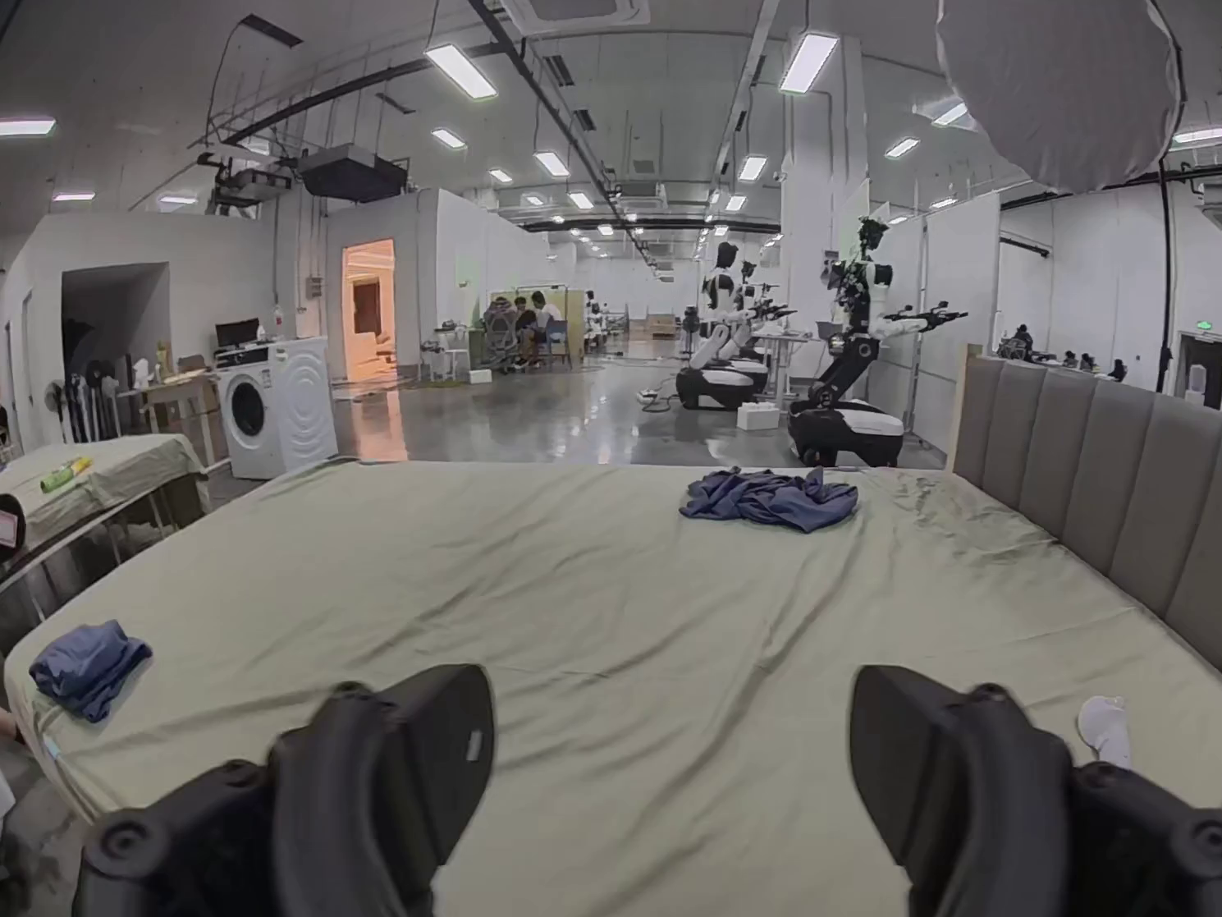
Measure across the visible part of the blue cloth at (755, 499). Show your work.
Actual span ≈ 34.4 cm
Opposite edges: (690, 498), (857, 501)
Span in the image = √((857 − 690)² + (501 − 498)²) = 167 px
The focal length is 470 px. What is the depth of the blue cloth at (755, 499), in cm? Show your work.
Depth = focal length × actual span ÷ span in the image = 470 × 34.4 ÷ 167 = 96.8 cm
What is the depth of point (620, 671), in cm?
48.4
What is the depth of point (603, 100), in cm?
609.8
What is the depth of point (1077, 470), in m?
0.698
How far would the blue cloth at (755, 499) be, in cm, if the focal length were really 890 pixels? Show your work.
Depth = focal length × actual span ÷ span in the image = 890 × 34.4 ÷ 167 = 183.3 cm
